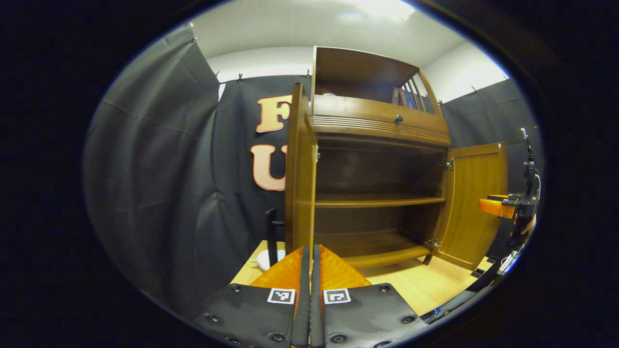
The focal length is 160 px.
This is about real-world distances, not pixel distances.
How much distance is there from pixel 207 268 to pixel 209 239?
8.89 inches

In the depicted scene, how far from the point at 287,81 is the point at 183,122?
0.792 metres

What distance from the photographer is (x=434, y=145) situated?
427 mm

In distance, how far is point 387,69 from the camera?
1.953ft

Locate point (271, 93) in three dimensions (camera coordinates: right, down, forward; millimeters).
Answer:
(-274, -672, 936)

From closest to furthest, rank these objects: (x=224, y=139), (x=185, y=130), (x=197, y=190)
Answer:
(x=185, y=130)
(x=197, y=190)
(x=224, y=139)

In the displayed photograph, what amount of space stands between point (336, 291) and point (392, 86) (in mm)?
1140

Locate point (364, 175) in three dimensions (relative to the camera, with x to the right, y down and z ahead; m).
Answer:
(0.282, -0.006, 0.759)

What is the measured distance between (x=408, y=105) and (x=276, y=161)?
33.33 inches

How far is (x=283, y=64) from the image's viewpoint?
1.018 metres

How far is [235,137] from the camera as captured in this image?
0.929 metres

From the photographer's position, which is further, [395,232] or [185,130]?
[395,232]

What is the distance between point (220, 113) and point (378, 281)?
55.72 inches

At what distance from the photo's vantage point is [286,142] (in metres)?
0.902

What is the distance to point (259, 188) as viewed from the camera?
0.941m

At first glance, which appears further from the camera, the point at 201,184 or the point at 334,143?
the point at 201,184

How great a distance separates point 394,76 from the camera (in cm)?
63.6

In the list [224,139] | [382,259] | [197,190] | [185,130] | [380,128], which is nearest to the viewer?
[380,128]

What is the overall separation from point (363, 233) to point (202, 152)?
1092mm

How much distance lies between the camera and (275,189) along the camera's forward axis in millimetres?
913

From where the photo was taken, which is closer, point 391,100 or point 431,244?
point 431,244

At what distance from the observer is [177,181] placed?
0.557 metres

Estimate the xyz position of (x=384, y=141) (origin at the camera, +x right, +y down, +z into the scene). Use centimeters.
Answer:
(23.3, -12.2, 43.1)
